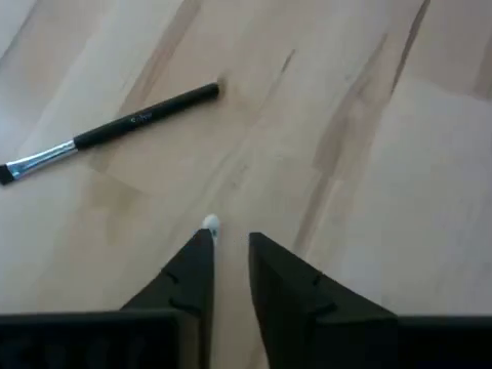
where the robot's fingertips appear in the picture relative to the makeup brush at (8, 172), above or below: Below
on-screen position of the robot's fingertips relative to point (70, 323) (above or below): Above
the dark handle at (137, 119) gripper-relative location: Left by 0.046 m / up by 0.028 m / forward by 0.086 m
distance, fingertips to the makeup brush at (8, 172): 0.144 m
